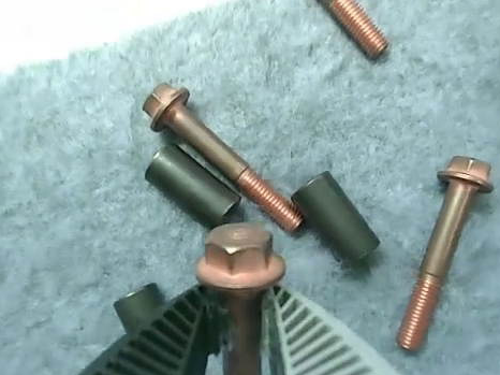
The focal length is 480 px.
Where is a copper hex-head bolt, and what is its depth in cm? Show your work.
Pixel: (467, 175)
Edges: (399, 327), (475, 159)
Size in pixels = sqrt((475 - 399)**2 + (327 - 159)**2) = 184 px
Real size ~ 6.8 cm
Distance = focal length * real size / size in pixels = 480 * 6.8 / 184 = 17.7 cm
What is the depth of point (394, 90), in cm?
19.1
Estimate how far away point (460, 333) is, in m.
0.184
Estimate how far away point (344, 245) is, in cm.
17.4
